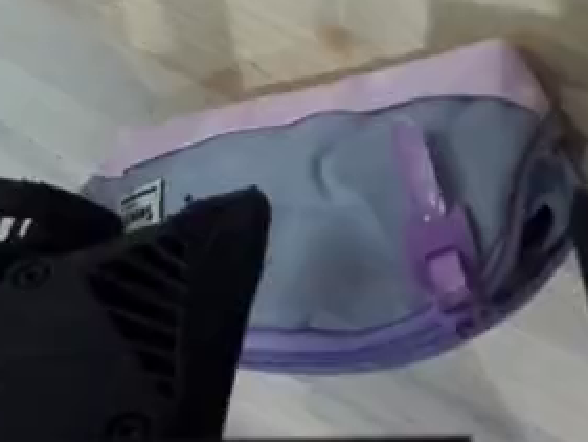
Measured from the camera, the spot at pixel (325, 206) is 235 millimetres away.
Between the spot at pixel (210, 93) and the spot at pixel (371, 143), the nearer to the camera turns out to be the spot at pixel (371, 143).
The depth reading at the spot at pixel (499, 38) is 241 millimetres.
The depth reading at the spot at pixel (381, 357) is 214 millimetres.
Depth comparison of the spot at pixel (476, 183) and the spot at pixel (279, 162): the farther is the spot at pixel (279, 162).
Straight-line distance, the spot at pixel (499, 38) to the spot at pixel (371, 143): 57 millimetres.
